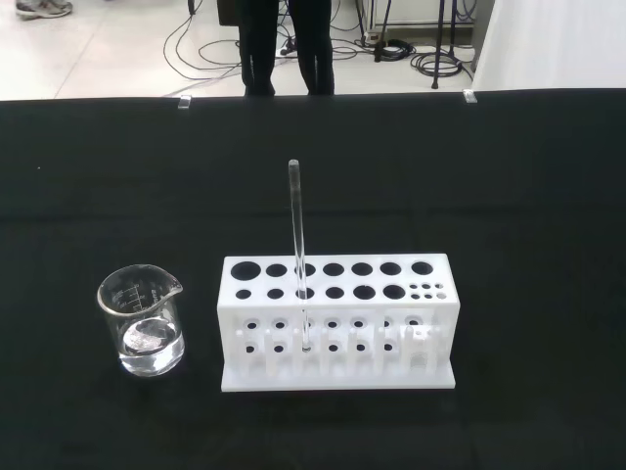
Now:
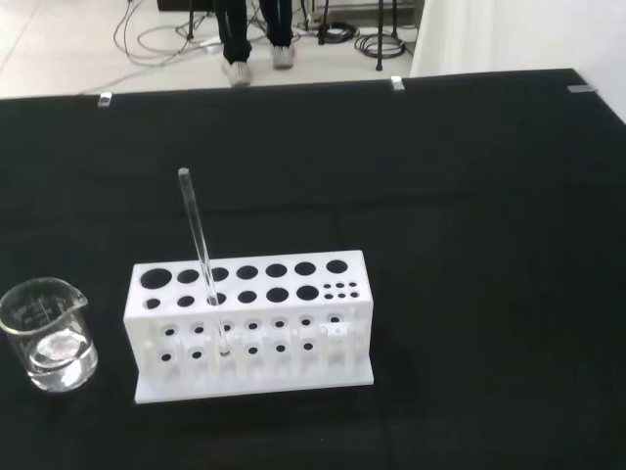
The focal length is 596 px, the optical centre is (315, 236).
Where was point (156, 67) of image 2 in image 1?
[215, 79]
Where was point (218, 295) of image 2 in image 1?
[307, 289]
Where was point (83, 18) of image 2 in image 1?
[147, 30]
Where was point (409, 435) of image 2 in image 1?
[493, 440]
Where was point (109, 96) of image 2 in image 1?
[188, 99]
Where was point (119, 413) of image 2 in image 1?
[206, 400]
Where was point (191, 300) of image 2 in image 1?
[280, 292]
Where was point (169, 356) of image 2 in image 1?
[252, 349]
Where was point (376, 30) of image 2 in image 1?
[433, 49]
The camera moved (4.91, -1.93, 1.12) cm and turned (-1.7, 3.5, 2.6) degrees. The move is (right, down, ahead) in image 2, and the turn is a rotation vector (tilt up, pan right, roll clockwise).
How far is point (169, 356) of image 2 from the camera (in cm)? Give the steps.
Same point in image 1: (252, 349)
Lens distortion: small
Without the rotation = (252, 349) rotated by (1.7, -3.5, -2.6) degrees = (220, 335)
Shift in x = 220 − 169 = 51 px
Pixels from centre = 220 − 315 = -95 px
Depth = (focal length × move right − pixels from centre × move ahead) ÷ shift = (596 × 4.91 − (-95) × 1.12) ÷ 51 = (2926.36 − (-106.4)) ÷ 51 = 3032.76 ÷ 51 = 59.5 cm
